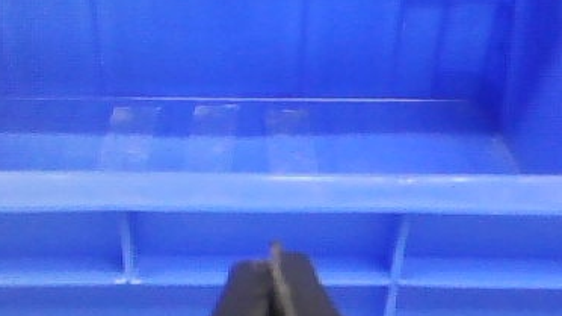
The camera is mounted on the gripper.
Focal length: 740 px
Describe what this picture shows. A close view of a shiny blue plastic container or bin with a ribbed front, with the dark tip of a gripper at the bottom edge.
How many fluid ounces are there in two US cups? Two US cups hold 16 US fluid ounces.
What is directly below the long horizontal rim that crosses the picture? A row of recessed blue panels separated by upright ribs is below the rim.
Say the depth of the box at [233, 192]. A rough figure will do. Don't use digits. seven inches
